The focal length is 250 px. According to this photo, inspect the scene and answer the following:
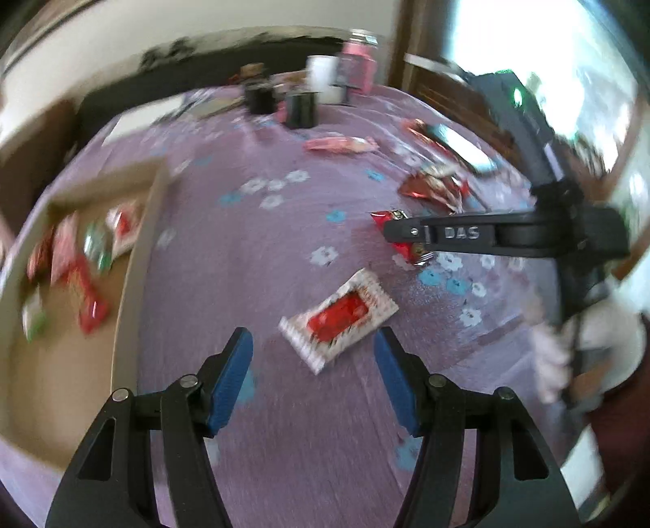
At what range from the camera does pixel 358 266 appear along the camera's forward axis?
0.188 m

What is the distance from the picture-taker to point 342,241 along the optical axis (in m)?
0.202

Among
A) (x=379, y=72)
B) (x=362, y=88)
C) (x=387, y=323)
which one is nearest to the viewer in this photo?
(x=387, y=323)

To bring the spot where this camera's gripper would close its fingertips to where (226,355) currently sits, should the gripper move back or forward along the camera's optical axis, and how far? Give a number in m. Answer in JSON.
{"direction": "back", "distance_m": 0.040}

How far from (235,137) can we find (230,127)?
0.053 m

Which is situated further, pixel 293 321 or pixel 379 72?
pixel 379 72

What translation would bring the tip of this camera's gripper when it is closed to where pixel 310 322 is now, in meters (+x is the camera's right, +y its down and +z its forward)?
(-0.002, 0.001, 0.027)

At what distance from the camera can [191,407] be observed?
63mm

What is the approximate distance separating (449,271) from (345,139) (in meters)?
0.208

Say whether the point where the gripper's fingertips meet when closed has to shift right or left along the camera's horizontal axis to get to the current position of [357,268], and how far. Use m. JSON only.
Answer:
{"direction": "right", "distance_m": 0.034}

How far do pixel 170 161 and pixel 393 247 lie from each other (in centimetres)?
29.4

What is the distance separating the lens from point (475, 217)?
8.7 cm

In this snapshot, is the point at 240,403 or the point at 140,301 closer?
the point at 240,403

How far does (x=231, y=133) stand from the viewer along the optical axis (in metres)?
0.319

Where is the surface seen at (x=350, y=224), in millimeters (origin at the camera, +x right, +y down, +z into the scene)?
(33, -37, 216)

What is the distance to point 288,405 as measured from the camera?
124 millimetres

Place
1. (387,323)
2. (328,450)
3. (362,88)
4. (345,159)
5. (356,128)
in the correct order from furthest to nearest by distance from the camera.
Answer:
(362,88)
(356,128)
(345,159)
(387,323)
(328,450)

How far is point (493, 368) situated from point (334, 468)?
0.129 m

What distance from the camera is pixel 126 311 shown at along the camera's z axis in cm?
11.9

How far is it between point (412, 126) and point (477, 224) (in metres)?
0.383

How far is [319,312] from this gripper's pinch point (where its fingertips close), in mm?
32

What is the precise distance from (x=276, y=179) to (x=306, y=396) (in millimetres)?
208

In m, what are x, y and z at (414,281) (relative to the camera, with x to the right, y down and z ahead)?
(0.079, 0.011, 0.182)

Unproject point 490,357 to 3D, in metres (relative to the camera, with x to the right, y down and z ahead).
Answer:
(0.130, 0.067, 0.142)

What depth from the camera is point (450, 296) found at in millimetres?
175

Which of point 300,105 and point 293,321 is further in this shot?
point 300,105

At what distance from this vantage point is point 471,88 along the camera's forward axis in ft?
2.359
